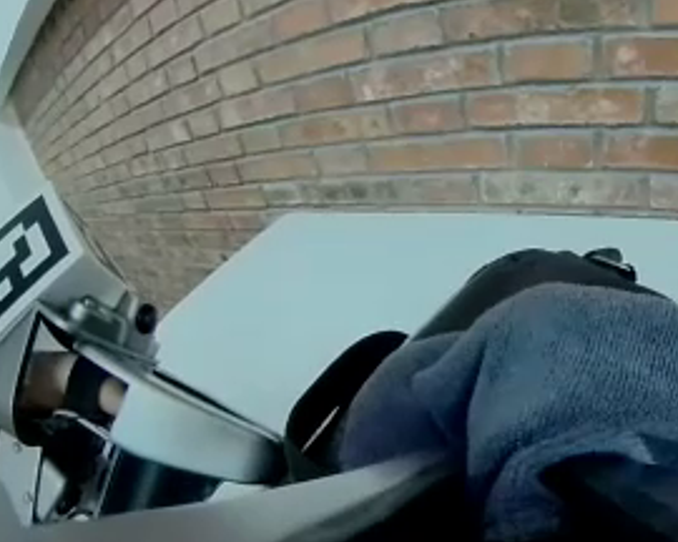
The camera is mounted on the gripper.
| the grey-blue cloth near (568, 362) camera range | 7.8 centimeters |
| spatial distance the grey-blue cloth near (568, 362) to the spot at (295, 287) | 52.0 centimeters |
| the spot at (295, 287)/the spot at (495, 352) farther from lens | the spot at (295, 287) |
| the spot at (382, 119) depth | 56.9 centimeters |
| depth of the spot at (490, 181) | 51.5 centimeters |
| the spot at (322, 8) depth value | 52.3 centimeters |
| the spot at (528, 467) compared to the spot at (392, 242), nearer | the spot at (528, 467) |
